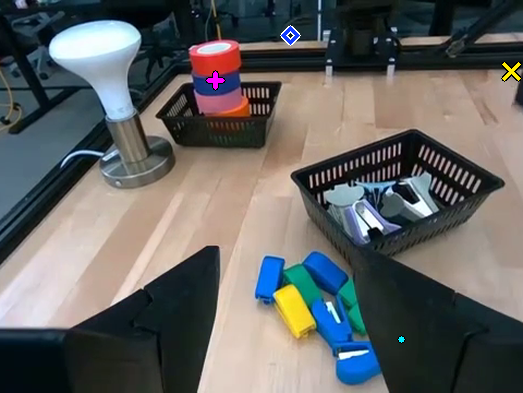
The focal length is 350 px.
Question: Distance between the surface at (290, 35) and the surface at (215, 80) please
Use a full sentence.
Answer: Going straight from the surface at (290, 35) to the surface at (215, 80) covers 118.9 inches.

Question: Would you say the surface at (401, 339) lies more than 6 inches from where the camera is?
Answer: nope

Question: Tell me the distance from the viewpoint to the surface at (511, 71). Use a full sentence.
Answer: The z-distance from the camera to the surface at (511, 71) is 23.8 inches.

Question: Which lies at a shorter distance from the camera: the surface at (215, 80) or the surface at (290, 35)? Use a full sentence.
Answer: Between the surface at (215, 80) and the surface at (290, 35), the lens is nearest to the surface at (215, 80).

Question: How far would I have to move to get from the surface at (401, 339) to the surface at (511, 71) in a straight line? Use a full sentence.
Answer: From the surface at (401, 339) to the surface at (511, 71) it is 27.5 inches.

